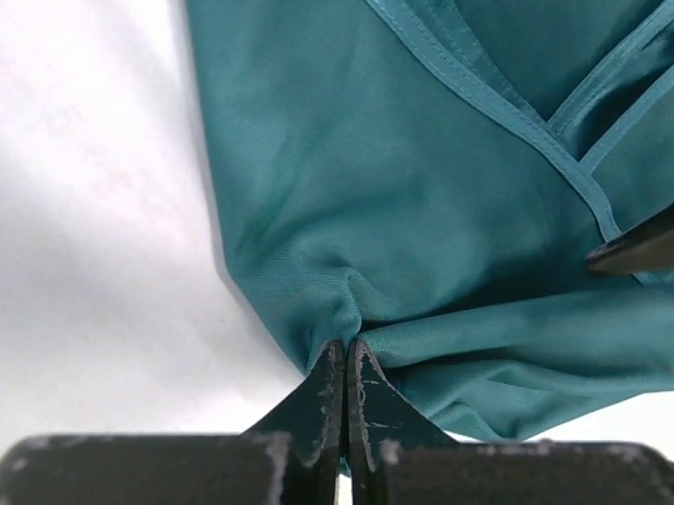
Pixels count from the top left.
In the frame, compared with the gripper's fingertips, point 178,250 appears higher.
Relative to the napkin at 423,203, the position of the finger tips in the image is lower.
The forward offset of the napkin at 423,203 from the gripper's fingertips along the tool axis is 5 cm.
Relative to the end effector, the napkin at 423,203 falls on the right.
